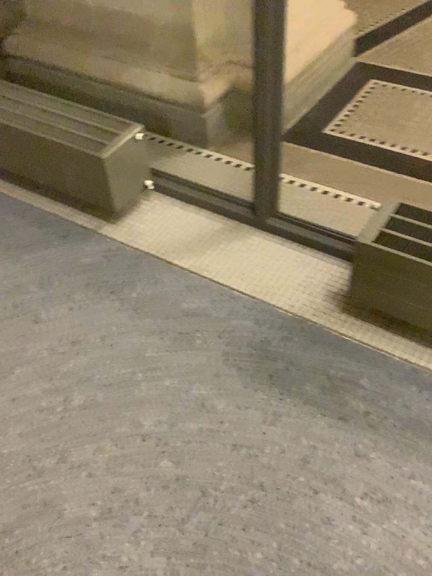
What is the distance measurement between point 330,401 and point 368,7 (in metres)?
2.40

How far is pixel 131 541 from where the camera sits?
1326 mm

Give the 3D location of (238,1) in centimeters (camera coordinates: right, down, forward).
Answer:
(8, -97, 212)

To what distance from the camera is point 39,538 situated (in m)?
1.34

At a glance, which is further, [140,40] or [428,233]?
[140,40]

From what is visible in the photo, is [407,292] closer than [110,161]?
Yes

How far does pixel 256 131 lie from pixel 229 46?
54cm

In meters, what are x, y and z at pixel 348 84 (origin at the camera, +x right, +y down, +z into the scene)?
(0.56, -0.87, 2.70)

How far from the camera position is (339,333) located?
1.70 meters

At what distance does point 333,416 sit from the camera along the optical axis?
4.98 ft

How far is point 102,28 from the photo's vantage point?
7.84 ft

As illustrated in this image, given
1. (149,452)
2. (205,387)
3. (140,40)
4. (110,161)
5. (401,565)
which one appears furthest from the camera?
(140,40)

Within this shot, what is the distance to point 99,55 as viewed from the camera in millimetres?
2434

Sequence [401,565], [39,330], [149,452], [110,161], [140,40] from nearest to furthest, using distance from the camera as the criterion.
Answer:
[401,565] → [149,452] → [39,330] → [110,161] → [140,40]

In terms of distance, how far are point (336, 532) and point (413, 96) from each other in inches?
75.7

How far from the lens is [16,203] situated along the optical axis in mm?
2182

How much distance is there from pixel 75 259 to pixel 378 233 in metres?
0.93

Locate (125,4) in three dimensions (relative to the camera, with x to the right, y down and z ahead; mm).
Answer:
(-323, -1014, 2248)

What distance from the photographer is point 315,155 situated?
7.67 feet

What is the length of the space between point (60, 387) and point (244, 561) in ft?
2.12

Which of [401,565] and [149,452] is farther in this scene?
[149,452]

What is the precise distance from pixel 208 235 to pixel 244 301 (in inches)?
12.3

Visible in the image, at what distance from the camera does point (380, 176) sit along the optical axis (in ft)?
7.25
